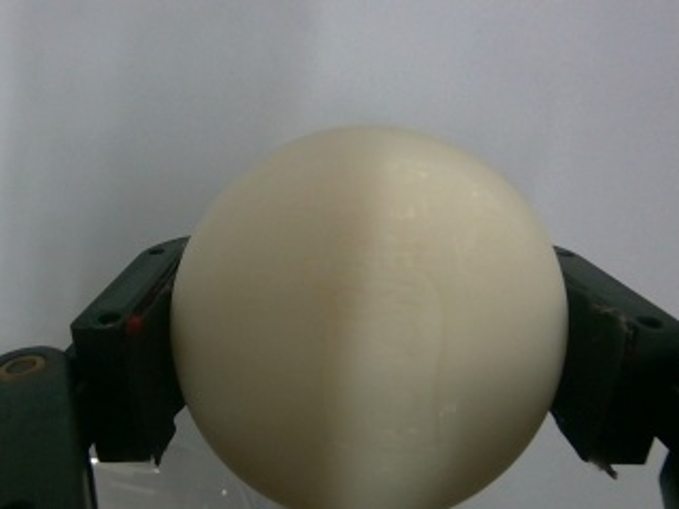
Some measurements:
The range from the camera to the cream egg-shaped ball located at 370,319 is 67 millimetres.
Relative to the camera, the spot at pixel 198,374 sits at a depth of 75 millimetres.
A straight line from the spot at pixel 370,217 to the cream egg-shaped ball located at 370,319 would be 15 millimetres long.
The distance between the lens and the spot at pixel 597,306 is 76 millimetres.
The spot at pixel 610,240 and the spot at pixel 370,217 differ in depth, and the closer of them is the spot at pixel 370,217.
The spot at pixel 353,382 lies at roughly 68 millimetres from the camera.
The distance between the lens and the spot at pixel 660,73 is 118 millimetres.
